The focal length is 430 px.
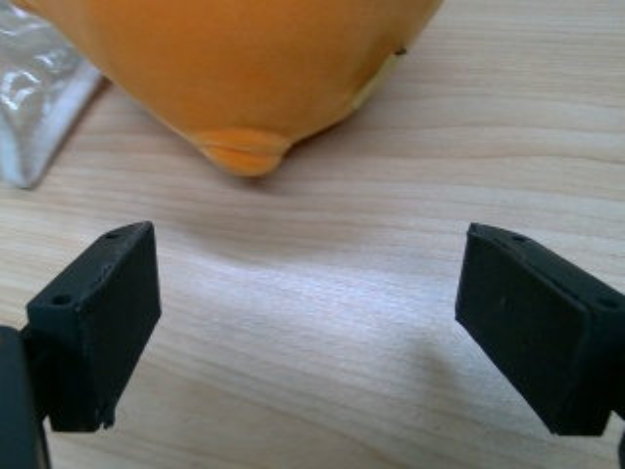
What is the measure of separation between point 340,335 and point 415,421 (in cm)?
2.8

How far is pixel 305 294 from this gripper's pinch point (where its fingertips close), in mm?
18

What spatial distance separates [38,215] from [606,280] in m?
0.18

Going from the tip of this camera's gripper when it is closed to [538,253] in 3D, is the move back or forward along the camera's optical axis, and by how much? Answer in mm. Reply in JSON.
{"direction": "back", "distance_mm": 28}

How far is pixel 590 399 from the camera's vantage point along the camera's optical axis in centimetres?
7.2

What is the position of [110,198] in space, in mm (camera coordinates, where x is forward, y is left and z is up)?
(145, 72, 13)

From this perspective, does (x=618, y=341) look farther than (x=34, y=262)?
No

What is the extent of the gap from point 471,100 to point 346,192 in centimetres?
6.5

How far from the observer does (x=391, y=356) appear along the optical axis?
117 mm

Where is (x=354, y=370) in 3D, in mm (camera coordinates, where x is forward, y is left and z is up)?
(115, -11, -36)

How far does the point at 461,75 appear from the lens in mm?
175

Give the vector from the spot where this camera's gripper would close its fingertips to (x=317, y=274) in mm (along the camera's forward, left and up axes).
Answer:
(17, -3, -6)

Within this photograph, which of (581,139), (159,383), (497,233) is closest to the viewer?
(497,233)

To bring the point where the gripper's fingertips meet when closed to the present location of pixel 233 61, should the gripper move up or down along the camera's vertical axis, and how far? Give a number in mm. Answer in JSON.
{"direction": "up", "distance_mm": 49}

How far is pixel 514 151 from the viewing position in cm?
15.4

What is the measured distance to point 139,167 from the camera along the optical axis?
0.501ft

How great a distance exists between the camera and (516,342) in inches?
3.26

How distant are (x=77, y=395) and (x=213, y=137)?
0.256ft

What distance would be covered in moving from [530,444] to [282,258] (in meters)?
0.08

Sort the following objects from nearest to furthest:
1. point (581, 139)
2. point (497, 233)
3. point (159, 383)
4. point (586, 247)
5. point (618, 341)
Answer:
point (618, 341) < point (497, 233) < point (159, 383) < point (586, 247) < point (581, 139)

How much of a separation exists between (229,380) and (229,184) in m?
0.07

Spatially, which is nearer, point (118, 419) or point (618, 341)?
point (618, 341)

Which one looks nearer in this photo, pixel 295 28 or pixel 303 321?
pixel 295 28

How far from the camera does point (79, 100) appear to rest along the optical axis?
164 millimetres

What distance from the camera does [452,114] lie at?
0.536ft

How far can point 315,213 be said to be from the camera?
0.14m

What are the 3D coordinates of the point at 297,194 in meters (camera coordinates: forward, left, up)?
(0.145, 0.005, 0.014)
